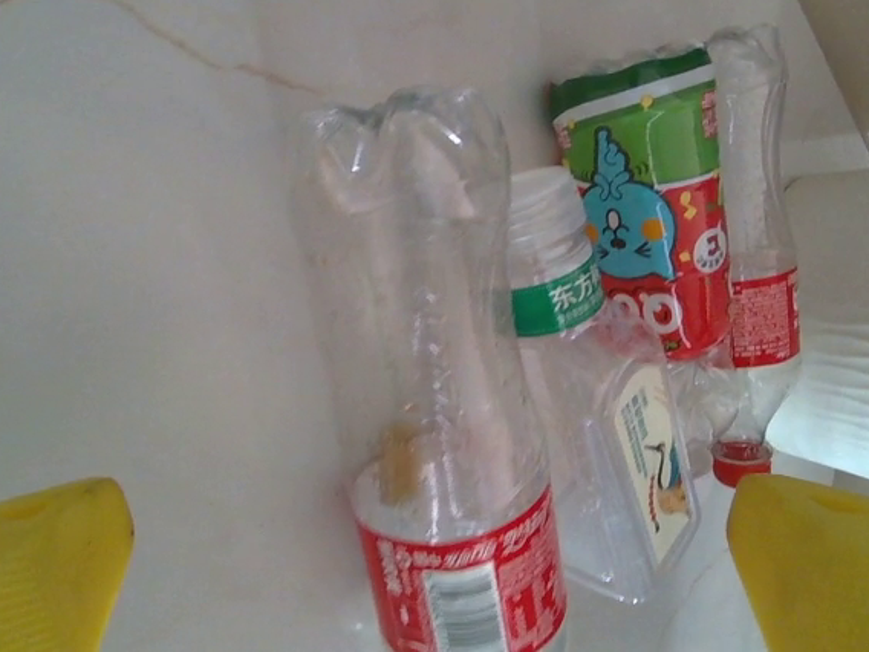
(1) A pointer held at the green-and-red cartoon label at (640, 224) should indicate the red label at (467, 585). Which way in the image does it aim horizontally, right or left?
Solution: left
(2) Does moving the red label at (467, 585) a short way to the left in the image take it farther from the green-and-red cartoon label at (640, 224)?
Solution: yes
